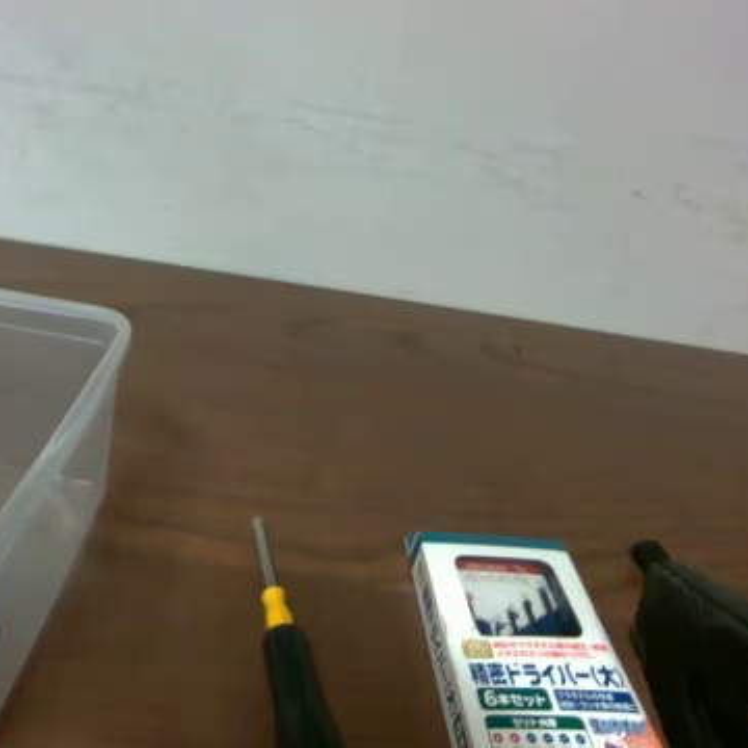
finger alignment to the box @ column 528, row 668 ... Right 8.9 cm, then down 15.2 cm.
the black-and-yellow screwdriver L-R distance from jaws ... Left 0.3 cm.
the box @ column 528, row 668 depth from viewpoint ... 27.3 cm.
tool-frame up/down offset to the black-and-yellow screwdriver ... Down 15.6 cm.
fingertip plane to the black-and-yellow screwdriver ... 11.6 cm.
